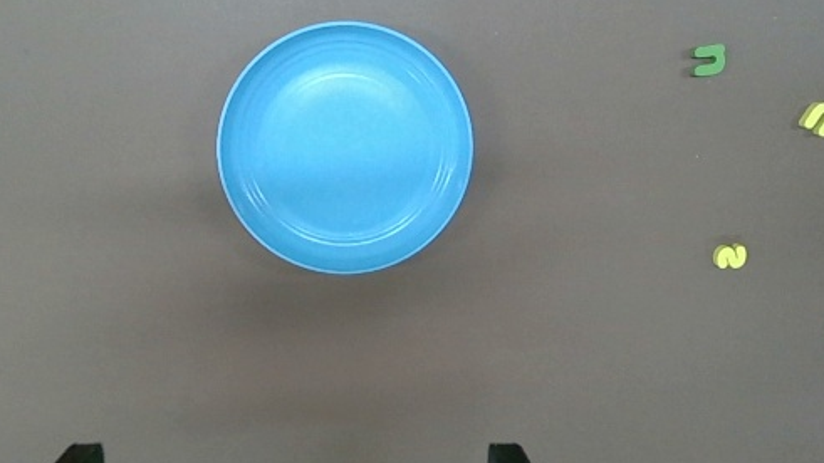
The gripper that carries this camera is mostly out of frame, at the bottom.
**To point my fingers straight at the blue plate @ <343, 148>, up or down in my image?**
up

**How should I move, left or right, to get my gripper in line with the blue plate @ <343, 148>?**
right

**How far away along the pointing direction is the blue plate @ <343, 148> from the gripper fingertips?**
364 mm

